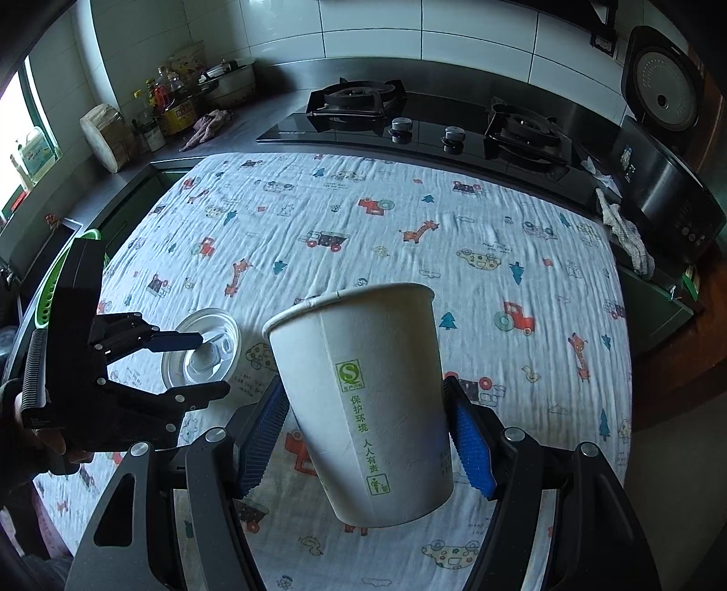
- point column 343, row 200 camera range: 34.8 cm
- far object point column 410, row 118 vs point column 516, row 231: point column 410, row 118
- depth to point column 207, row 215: 36.5 cm
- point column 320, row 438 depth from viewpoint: 8.8 cm
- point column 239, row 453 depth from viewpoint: 6.9 cm
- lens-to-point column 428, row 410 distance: 8.9 cm
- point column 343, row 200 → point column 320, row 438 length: 32.1 cm
